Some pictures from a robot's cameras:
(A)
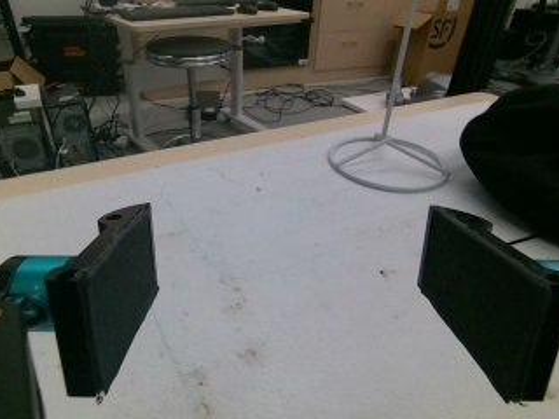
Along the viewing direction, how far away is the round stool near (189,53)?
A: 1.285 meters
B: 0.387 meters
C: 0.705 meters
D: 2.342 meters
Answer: A: 1.285 meters
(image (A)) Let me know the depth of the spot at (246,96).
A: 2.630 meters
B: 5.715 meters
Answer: A: 2.630 meters
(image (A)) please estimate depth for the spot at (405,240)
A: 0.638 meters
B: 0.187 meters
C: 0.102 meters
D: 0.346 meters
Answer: D: 0.346 meters
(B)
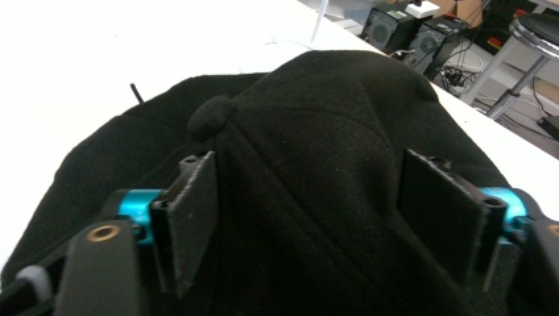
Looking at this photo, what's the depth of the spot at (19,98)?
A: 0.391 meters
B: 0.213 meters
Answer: B: 0.213 meters
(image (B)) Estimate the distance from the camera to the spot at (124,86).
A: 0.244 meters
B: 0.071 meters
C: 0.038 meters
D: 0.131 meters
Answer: A: 0.244 meters
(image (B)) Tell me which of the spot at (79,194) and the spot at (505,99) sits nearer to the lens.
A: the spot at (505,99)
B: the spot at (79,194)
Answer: B: the spot at (79,194)
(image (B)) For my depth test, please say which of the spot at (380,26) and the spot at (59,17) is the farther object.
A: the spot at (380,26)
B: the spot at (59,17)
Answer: A: the spot at (380,26)
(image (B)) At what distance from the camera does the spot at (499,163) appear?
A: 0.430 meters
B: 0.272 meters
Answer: B: 0.272 meters
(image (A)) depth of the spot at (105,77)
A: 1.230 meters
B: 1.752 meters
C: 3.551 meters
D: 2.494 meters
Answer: D: 2.494 meters
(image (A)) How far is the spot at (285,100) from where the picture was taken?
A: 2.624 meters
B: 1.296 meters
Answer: A: 2.624 meters
